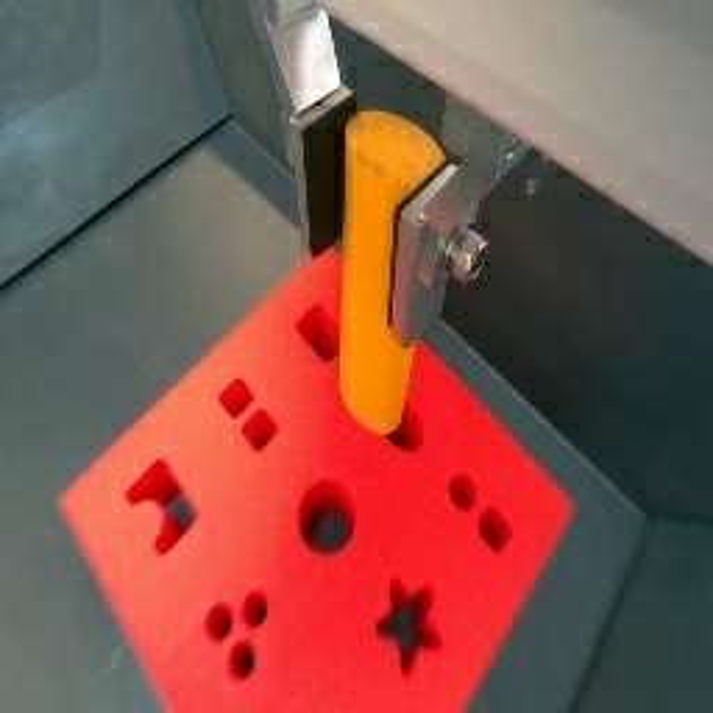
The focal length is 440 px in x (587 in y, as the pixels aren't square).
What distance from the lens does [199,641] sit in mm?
238

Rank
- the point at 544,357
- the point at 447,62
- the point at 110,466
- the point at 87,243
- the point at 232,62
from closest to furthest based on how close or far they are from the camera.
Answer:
the point at 447,62, the point at 110,466, the point at 544,357, the point at 87,243, the point at 232,62

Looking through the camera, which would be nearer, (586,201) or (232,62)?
(586,201)

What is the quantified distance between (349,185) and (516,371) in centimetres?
26.2

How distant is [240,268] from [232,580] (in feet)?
0.722

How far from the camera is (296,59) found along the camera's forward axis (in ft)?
0.419

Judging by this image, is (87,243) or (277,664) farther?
(87,243)

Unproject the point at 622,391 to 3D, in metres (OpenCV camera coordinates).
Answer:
(0.194, 0.019, 0.305)

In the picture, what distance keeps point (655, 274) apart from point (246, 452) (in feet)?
0.878

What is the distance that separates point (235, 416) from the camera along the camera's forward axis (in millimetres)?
313

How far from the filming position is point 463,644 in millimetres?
244

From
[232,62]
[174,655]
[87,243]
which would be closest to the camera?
[174,655]

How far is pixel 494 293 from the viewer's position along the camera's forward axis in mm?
347

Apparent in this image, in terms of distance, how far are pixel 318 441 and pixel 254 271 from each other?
0.542 ft

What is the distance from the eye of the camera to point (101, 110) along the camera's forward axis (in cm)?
41.1

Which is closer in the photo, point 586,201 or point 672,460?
point 586,201

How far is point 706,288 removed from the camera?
0.808 ft

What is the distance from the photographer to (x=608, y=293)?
0.287 m

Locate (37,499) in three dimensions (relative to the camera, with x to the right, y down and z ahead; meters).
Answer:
(-0.225, 0.078, 0.312)

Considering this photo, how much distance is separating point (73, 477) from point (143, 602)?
0.399ft

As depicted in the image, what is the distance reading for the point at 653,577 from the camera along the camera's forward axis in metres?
0.297

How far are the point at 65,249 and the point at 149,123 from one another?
4.85 inches

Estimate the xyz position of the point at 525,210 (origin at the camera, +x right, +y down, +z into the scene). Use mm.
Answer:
(125, -78, 306)
